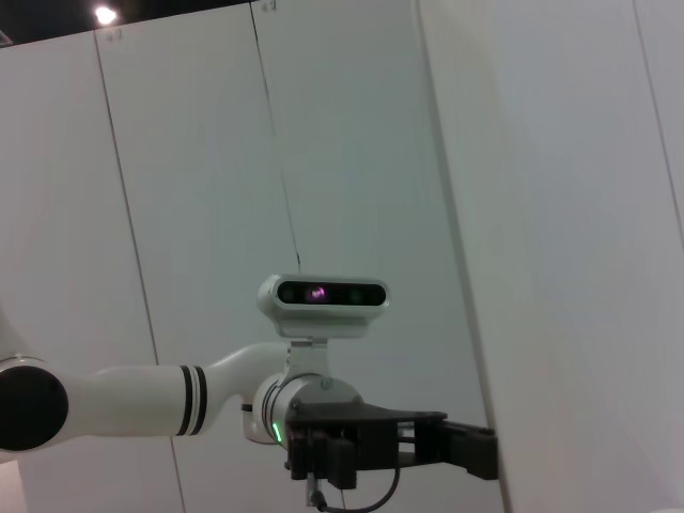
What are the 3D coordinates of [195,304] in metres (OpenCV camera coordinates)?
(-0.317, 0.094, 1.335)

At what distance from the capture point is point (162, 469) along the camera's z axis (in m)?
1.42

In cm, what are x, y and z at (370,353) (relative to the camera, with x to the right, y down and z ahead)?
(4.3, 19.2, 130.5)

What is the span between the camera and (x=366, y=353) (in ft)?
4.28

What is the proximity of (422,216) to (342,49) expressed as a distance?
1.207 ft

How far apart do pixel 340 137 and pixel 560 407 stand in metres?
0.66

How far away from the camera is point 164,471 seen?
4.648 feet

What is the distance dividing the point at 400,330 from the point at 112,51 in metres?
0.82

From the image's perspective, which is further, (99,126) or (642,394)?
(99,126)

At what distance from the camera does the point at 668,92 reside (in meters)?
0.65

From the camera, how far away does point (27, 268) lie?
53.67 inches

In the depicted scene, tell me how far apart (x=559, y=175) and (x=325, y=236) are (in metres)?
0.57

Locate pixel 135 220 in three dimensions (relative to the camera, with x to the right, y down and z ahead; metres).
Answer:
(-0.441, -0.078, 1.340)

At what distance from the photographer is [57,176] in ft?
4.44

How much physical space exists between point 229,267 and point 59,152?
42.7cm

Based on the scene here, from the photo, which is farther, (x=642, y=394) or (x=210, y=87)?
(x=210, y=87)

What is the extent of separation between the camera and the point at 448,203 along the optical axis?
1.25 m

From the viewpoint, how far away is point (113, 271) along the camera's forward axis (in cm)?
134.9

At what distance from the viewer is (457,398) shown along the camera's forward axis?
1292 mm

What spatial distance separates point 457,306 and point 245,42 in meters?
0.68

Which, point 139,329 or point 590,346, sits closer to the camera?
point 590,346
